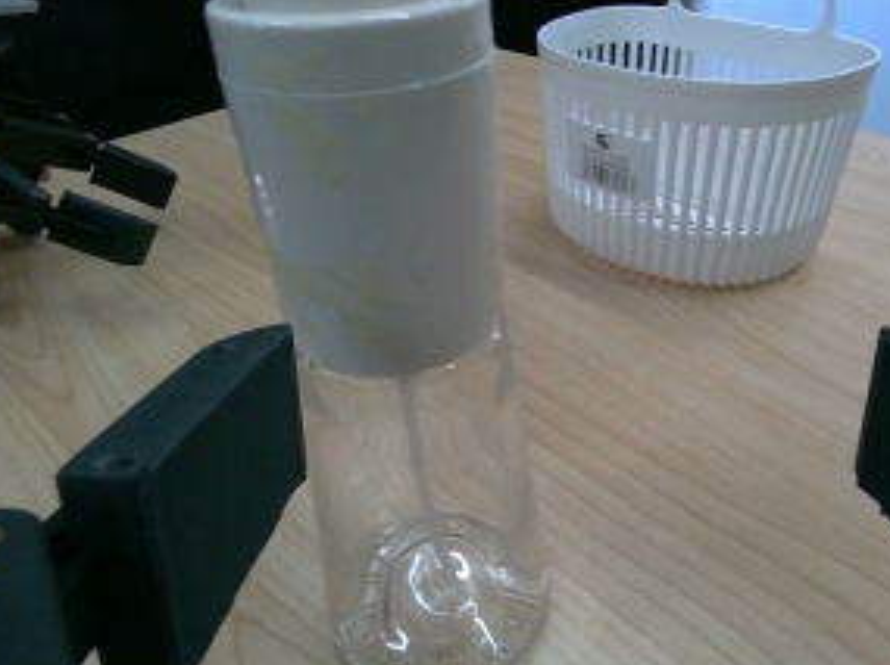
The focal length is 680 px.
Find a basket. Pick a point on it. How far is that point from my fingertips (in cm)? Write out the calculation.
Where the fingertips would meet: at (573, 360), depth: about 11.2 cm
Basket: at (704, 107), depth: about 27.4 cm
Ahead = object depth - fingertip depth = 27.4 - 11.2 = 16.2 cm
Right of the fingertips: about 6.5 cm
Down from the fingertips: about -9.3 cm
Distance = sqrt(ahead^2 + right^2 + down^2) = sqrt(16.2^2 + 6.5^2 + (-9.3)^2) = 19.8 cm
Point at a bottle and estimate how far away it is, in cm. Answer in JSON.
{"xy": [348, 29], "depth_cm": 9.1}
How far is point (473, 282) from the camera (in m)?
0.123
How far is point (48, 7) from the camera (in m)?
1.039
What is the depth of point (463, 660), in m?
0.179
